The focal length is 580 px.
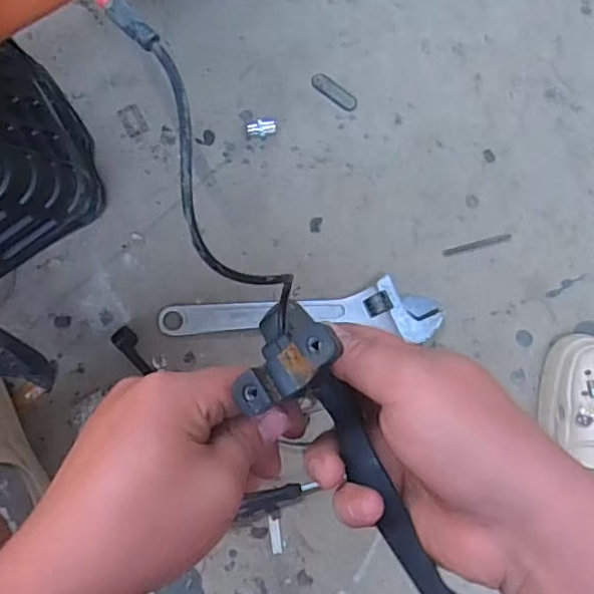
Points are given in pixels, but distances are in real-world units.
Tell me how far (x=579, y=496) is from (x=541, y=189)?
65.3 centimetres

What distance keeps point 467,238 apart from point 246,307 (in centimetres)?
30.7

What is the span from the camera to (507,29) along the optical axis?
821 mm

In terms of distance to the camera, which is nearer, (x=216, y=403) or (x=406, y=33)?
(x=216, y=403)

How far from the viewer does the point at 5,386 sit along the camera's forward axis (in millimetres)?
712

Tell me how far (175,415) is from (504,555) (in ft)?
0.46

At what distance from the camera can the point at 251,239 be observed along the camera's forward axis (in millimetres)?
765

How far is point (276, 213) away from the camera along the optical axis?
769mm

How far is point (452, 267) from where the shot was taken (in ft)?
2.52

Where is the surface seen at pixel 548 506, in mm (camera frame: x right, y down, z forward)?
(91, 76, 211)

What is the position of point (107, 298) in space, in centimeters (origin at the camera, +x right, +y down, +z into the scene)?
(-24.1, 0.2, 73.7)

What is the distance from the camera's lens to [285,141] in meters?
0.78

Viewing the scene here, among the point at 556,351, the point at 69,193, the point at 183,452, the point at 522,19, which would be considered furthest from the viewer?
the point at 522,19

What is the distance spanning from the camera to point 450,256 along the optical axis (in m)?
0.77

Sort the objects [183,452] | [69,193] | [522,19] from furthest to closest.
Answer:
[522,19], [69,193], [183,452]

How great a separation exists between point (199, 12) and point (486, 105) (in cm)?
42.0

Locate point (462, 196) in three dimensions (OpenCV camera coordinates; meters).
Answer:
(0.223, -0.136, 0.782)

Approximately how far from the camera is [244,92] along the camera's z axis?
791 millimetres

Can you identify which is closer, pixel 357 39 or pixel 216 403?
pixel 216 403

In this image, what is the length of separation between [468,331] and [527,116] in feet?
1.02

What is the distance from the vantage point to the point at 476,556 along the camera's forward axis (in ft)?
0.73

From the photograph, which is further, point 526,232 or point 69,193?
point 526,232

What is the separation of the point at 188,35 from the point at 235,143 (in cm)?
16.9
